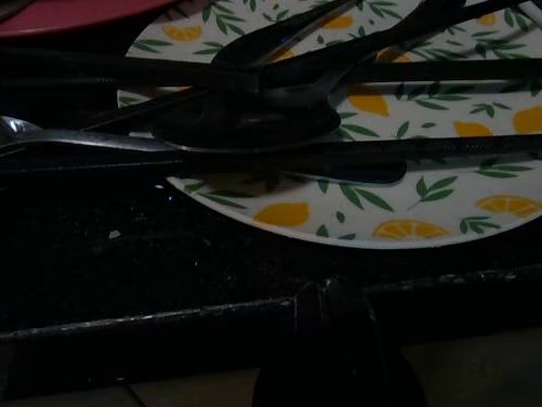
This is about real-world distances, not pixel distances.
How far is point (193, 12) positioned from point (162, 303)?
16.0cm

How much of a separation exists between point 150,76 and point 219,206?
0.063 metres

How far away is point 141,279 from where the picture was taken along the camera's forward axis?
0.145 metres

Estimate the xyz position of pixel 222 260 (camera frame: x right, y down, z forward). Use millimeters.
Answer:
(-16, 19, 148)

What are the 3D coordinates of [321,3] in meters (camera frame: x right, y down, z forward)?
(0.029, -0.111, 0.246)

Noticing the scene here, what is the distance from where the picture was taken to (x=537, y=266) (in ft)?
0.461

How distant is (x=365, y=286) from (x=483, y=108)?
108mm

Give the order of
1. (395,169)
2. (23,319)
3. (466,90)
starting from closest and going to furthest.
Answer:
(23,319), (395,169), (466,90)

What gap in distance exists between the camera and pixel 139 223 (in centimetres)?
15.8

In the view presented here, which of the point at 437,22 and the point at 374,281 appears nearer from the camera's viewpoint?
the point at 374,281

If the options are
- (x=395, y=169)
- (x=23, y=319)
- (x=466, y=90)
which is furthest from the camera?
(x=466, y=90)

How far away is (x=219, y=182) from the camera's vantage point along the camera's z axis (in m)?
0.160

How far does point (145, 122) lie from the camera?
0.175 metres

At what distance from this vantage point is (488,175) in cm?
16.4

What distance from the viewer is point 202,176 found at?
6.35 inches

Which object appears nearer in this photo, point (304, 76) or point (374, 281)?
point (374, 281)

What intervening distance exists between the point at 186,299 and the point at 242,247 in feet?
0.083

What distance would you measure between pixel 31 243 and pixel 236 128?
8.0 centimetres

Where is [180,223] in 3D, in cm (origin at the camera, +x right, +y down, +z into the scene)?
(-3.2, 0.7, 15.7)

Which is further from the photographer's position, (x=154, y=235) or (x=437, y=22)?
(x=437, y=22)

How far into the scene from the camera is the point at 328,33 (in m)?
0.229

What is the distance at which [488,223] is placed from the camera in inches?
5.78

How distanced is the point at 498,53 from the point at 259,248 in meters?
0.164
